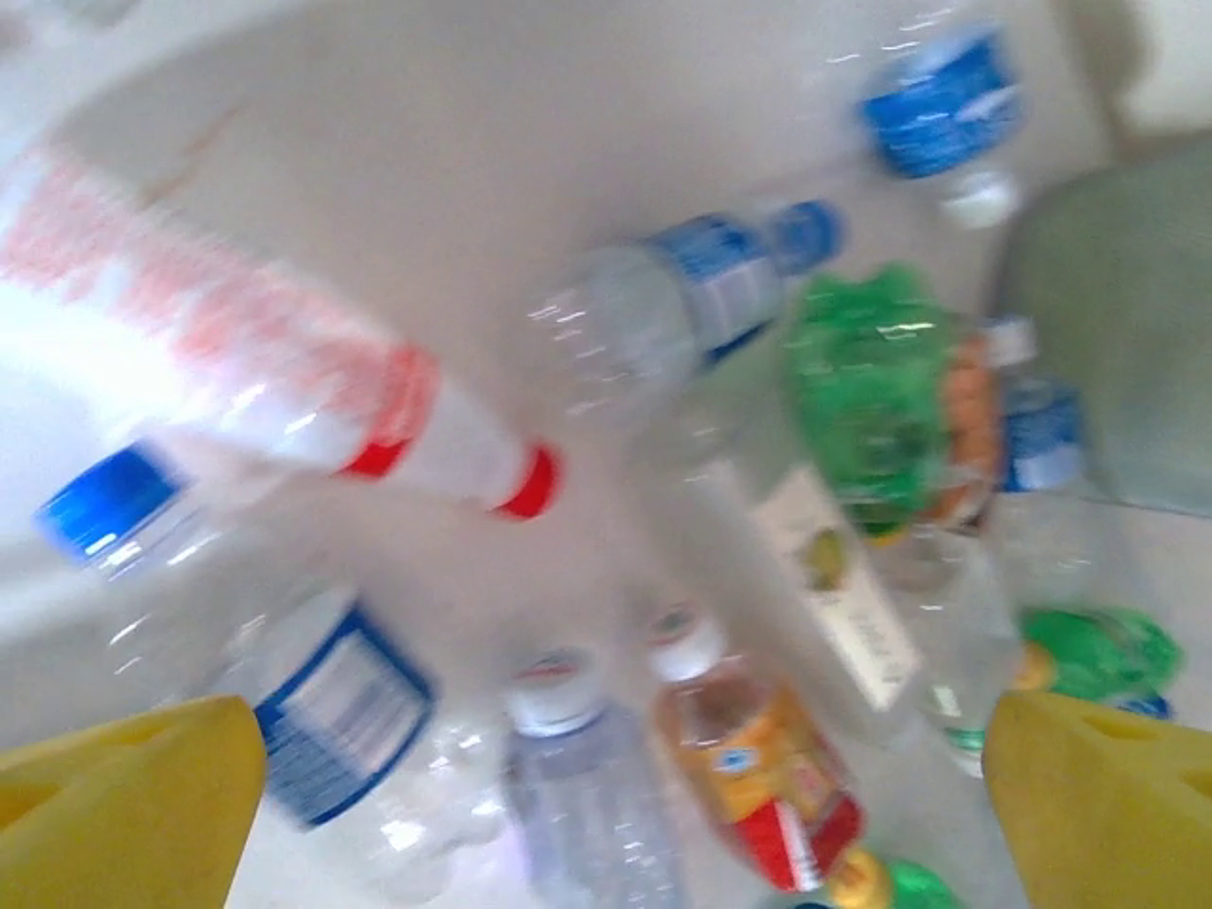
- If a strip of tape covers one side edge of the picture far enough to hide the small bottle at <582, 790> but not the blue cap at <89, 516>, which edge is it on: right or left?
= right
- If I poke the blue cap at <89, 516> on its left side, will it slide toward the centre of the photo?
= yes
